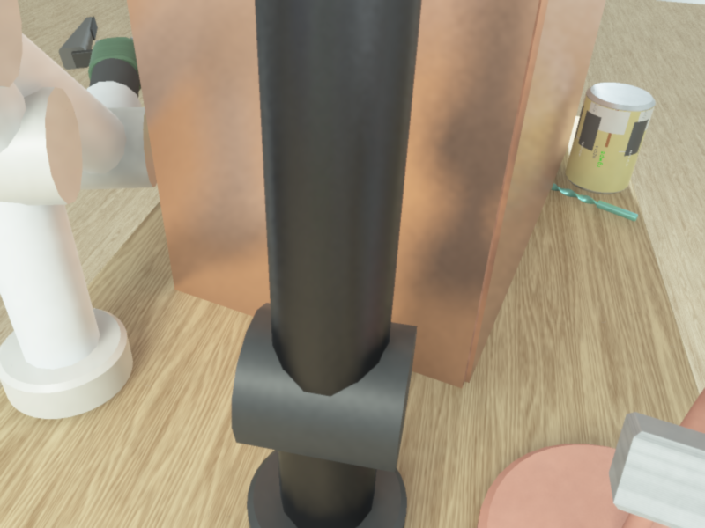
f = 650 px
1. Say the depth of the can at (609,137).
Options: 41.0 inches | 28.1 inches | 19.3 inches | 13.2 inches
28.1 inches
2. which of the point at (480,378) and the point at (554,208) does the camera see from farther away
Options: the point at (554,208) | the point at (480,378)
the point at (554,208)
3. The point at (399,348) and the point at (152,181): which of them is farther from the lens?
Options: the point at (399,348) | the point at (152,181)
the point at (152,181)
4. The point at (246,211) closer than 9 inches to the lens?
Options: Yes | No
No
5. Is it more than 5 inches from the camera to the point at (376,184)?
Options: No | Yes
Yes
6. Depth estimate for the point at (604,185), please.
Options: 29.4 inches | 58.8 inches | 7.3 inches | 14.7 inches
29.4 inches
